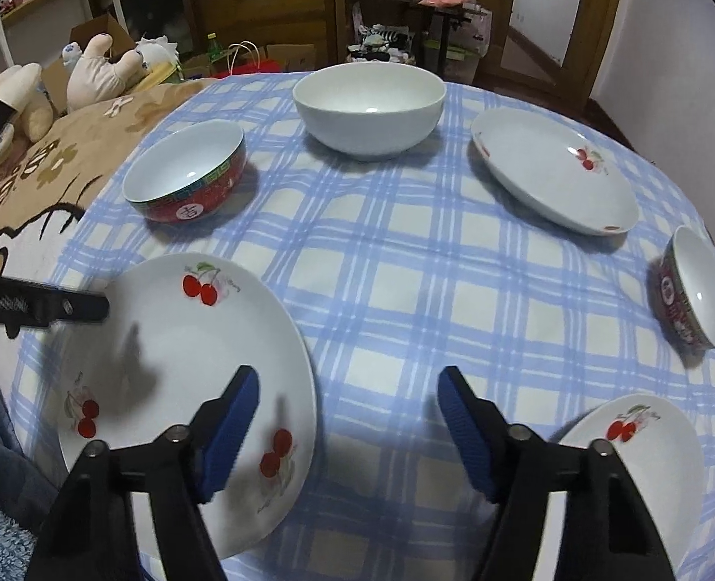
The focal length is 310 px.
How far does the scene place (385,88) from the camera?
0.885 ft

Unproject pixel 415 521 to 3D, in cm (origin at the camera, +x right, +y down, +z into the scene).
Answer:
(3.1, 11.9, 12.6)

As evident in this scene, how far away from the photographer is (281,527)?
4.94 inches

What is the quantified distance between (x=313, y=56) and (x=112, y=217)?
1097 mm

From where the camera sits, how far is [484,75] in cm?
144.7

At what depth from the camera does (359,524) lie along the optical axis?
0.415 ft

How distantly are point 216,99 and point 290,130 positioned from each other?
0.17 m

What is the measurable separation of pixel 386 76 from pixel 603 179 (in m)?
0.26

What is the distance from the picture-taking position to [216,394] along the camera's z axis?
0.521 feet

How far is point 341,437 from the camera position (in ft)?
0.48

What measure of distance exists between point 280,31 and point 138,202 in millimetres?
1367

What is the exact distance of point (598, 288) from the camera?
0.576 ft

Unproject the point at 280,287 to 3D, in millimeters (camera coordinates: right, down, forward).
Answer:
(-48, -2, 188)

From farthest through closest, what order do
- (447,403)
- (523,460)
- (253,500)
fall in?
(253,500), (447,403), (523,460)

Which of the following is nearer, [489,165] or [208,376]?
[208,376]

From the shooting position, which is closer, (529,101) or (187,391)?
(187,391)

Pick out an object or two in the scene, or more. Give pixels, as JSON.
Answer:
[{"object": "red-sided bowl", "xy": [188, 177]}, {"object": "brown cartoon blanket", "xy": [32, 177]}, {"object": "large white bowl", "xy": [370, 106]}]

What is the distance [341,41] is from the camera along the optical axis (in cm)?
99.6
